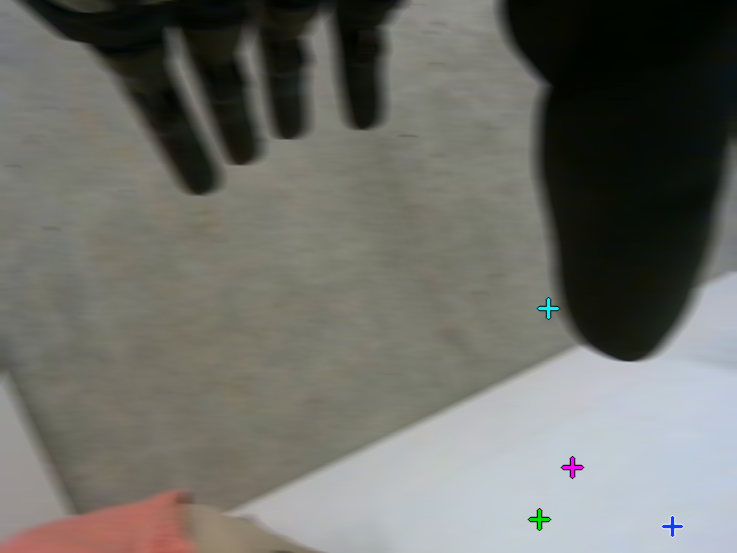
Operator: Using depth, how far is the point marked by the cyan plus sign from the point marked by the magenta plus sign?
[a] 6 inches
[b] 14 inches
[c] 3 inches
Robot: [b] 14 inches
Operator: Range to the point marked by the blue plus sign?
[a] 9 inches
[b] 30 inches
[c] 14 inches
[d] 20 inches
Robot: [c] 14 inches
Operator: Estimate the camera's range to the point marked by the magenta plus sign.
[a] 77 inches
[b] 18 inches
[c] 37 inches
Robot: [b] 18 inches
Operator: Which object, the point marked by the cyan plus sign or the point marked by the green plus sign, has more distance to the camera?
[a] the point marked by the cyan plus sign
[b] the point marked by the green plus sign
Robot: [a] the point marked by the cyan plus sign
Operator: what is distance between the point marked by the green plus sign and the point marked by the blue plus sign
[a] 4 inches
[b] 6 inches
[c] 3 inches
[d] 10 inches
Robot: [a] 4 inches
